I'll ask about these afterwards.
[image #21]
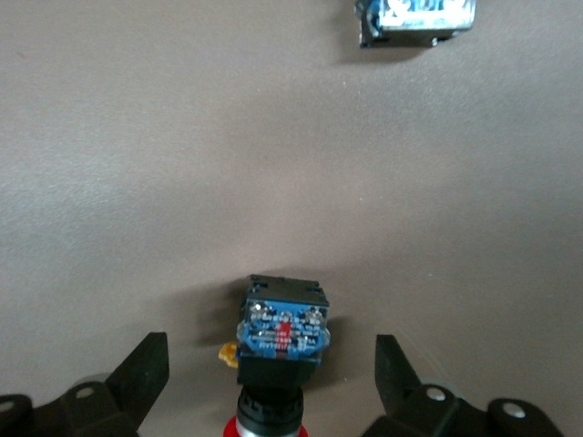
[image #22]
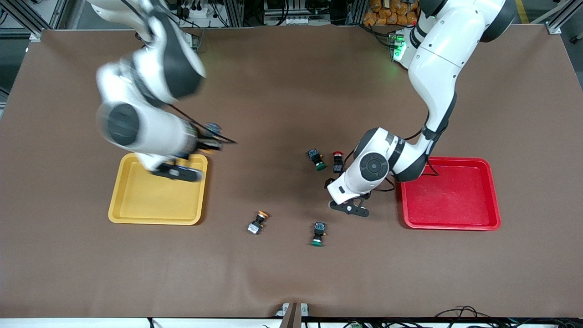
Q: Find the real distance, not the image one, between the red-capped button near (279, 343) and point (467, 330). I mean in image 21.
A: 9.9 cm
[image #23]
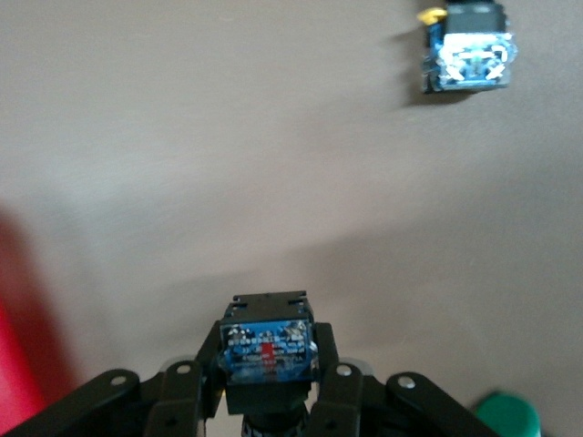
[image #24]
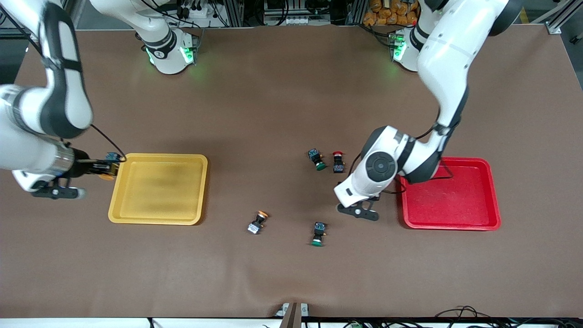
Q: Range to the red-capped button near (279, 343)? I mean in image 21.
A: 13.9 cm
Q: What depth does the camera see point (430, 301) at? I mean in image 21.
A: 17.0 cm
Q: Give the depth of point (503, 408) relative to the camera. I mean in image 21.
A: 9.6 cm
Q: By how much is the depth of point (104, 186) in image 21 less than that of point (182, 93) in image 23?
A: 5.3 cm
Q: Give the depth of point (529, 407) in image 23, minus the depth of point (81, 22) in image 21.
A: 8.3 cm
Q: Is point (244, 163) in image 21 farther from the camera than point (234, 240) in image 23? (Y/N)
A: N
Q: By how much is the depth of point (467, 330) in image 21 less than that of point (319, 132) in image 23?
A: 3.0 cm
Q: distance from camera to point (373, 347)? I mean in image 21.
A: 17.3 cm
